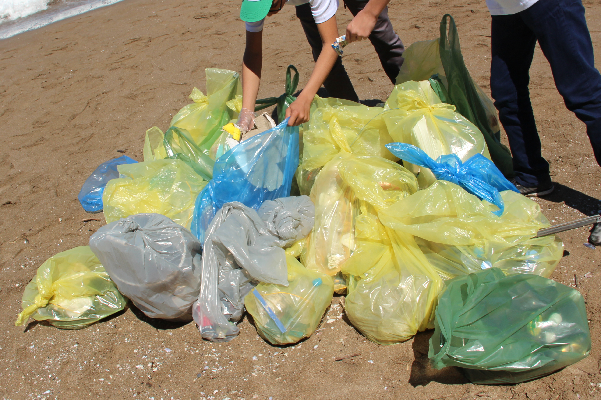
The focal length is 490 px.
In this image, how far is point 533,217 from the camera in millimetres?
1893

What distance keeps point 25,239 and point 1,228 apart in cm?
25

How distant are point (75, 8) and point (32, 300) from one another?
5988mm

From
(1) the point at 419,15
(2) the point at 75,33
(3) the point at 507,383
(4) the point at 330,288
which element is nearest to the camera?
(3) the point at 507,383

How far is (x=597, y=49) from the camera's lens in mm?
3352

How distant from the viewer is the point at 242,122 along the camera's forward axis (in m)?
2.40

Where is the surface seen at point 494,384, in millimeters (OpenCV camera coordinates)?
(624, 597, 1644)

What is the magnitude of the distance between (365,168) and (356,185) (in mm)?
90

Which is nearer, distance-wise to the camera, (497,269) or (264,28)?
(497,269)

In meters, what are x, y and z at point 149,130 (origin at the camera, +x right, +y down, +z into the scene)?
(-0.88, -0.41, 2.78)

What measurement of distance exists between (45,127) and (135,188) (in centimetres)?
194

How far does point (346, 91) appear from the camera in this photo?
285cm

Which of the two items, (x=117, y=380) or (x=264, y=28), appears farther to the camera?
(x=264, y=28)

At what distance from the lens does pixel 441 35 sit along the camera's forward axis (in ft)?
7.53

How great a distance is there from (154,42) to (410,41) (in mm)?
2585

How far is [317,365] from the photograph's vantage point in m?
1.84

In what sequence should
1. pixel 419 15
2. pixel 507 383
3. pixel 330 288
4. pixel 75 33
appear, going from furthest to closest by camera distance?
pixel 75 33 → pixel 419 15 → pixel 330 288 → pixel 507 383

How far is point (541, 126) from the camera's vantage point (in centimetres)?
283

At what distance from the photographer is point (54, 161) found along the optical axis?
3.36m

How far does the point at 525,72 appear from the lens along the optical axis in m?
2.17

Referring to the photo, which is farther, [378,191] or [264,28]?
[264,28]

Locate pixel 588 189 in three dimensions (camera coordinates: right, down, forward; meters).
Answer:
(1.35, -0.06, 2.36)

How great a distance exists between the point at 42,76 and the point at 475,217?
4410mm
